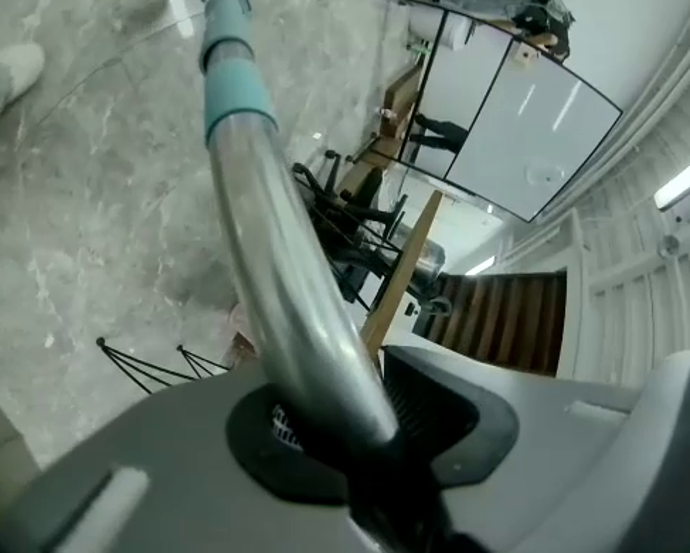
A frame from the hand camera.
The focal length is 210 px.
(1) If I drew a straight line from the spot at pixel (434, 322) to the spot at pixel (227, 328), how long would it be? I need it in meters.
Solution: 3.05 m
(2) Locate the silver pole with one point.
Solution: (286, 282)
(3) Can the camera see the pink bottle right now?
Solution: nope
